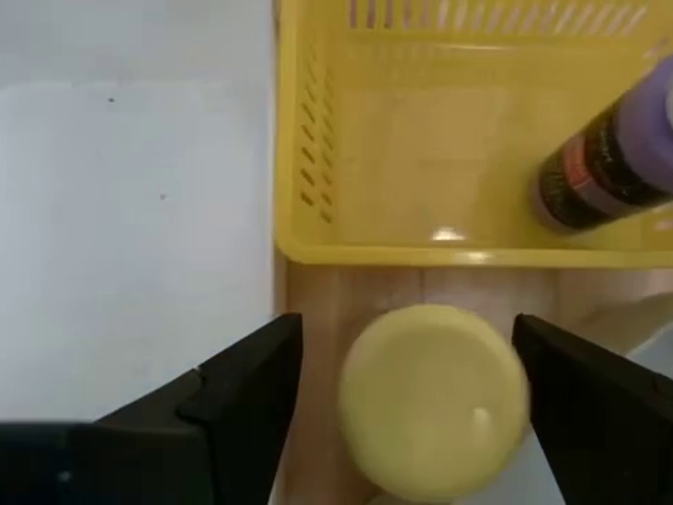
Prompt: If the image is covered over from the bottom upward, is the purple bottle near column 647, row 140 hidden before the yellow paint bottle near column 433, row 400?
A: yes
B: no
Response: B: no

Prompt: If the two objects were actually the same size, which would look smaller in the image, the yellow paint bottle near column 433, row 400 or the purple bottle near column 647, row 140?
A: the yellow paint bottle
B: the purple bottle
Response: B: the purple bottle

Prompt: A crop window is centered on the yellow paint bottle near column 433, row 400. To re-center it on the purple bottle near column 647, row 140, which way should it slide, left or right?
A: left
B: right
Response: B: right

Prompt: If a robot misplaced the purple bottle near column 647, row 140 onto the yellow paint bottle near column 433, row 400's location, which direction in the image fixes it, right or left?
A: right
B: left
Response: A: right

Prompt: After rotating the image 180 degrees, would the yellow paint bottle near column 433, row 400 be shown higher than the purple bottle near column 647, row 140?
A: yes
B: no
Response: A: yes

